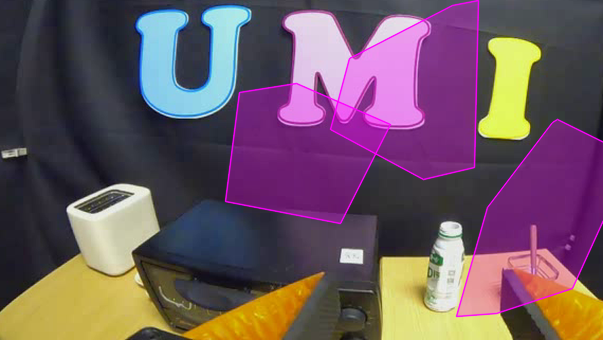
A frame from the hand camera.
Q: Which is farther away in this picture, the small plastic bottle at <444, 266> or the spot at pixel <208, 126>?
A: the spot at pixel <208, 126>
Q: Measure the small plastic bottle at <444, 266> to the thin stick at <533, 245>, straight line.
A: 252 millimetres
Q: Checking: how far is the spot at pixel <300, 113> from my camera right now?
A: 884 millimetres
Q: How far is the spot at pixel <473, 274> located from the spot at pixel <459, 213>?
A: 318 millimetres
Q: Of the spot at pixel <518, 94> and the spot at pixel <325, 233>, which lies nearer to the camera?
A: the spot at pixel <325, 233>
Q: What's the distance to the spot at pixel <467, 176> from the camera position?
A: 889 millimetres
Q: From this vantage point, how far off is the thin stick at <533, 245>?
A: 587 millimetres
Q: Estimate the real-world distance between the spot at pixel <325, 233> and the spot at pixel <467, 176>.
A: 570 millimetres
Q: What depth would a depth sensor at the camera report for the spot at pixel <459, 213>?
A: 920 millimetres
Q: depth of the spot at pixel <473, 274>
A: 642 millimetres
